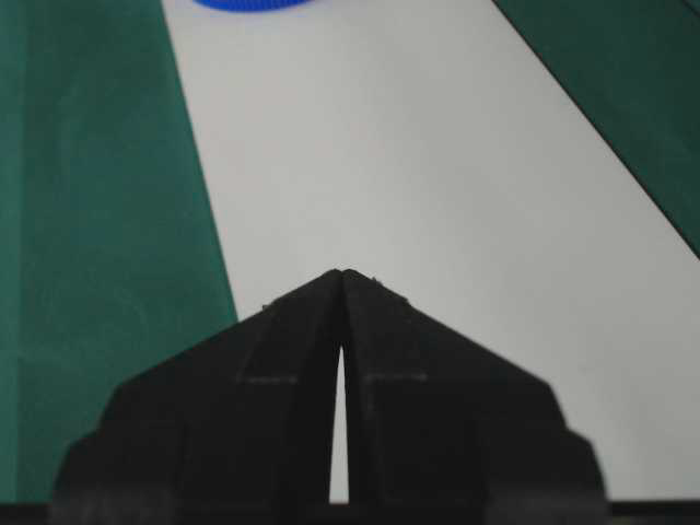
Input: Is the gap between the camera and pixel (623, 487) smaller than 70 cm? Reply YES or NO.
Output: YES.
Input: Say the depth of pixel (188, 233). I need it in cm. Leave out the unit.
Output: 41.3
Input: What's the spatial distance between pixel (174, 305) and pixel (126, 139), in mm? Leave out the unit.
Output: 149
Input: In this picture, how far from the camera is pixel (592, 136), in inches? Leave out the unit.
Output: 15.2
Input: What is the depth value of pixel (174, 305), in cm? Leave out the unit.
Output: 38.5
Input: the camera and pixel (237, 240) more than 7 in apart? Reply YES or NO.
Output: YES.
